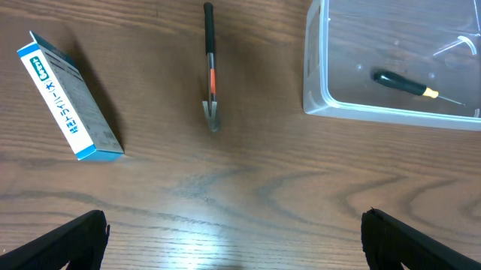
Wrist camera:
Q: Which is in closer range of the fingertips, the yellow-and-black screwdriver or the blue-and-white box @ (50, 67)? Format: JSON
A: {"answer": "blue-and-white box"}
